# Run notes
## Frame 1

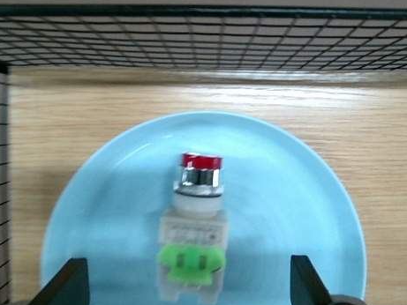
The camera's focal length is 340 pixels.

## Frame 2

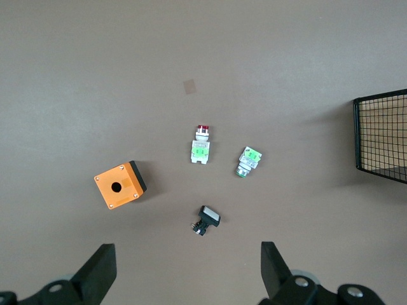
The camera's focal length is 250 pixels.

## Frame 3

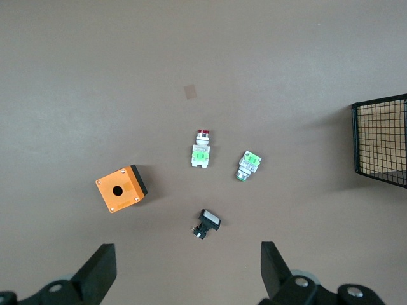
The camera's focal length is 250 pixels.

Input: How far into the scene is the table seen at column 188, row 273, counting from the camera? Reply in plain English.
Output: The table seen at column 188, row 273 lies at roughly 60.0 cm from the camera.
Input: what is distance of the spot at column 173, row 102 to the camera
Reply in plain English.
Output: In camera coordinates, the spot at column 173, row 102 has a depth of 55.1 cm.
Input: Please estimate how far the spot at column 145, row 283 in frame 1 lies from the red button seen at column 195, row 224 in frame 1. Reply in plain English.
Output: distance from the spot at column 145, row 283 in frame 1 to the red button seen at column 195, row 224 in frame 1 is roughly 5.8 cm
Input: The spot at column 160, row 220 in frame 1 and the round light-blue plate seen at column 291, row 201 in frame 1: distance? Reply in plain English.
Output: Taking depth into account, the spot at column 160, row 220 in frame 1 and the round light-blue plate seen at column 291, row 201 in frame 1 are 7.9 cm apart.
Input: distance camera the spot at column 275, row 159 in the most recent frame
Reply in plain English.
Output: In camera coordinates, the spot at column 275, row 159 in the most recent frame has a depth of 56.0 cm.
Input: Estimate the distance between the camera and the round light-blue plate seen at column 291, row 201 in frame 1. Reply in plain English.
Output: The round light-blue plate seen at column 291, row 201 in frame 1 sits 20.7 cm from the camera.
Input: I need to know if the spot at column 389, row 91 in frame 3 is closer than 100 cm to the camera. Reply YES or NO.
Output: YES
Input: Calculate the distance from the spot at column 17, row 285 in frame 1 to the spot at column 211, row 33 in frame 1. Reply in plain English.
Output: Measured point to point, the spot at column 17, row 285 in frame 1 and the spot at column 211, row 33 in frame 1 are 19.2 cm apart.
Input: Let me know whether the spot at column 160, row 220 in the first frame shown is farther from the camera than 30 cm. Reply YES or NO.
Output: NO
